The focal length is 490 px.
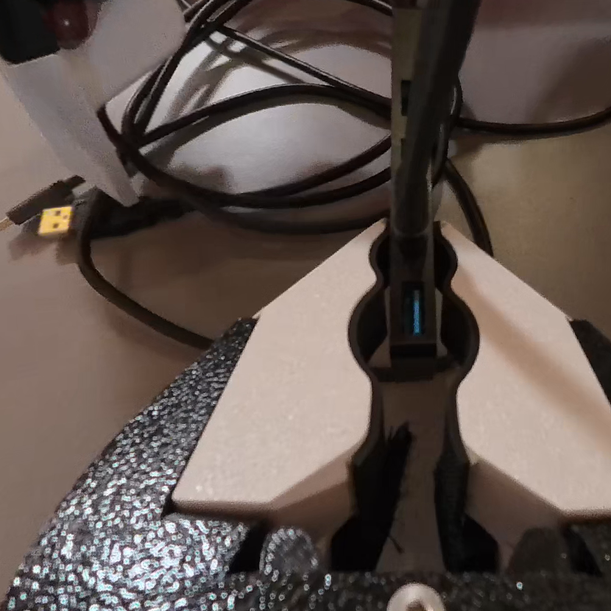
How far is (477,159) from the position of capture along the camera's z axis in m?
0.193

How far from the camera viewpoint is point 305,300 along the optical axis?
0.103m

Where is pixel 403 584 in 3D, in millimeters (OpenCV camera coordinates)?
(11, 29, 53)

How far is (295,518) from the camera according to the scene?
0.225 ft

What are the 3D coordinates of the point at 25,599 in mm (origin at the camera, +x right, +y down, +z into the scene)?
(-29, 32, 64)

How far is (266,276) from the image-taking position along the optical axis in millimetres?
197

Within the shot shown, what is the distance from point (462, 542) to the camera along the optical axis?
0.142 m

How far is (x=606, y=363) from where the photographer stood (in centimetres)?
7.6

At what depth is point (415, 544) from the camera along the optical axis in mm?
146

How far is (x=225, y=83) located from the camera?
247mm

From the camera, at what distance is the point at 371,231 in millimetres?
122
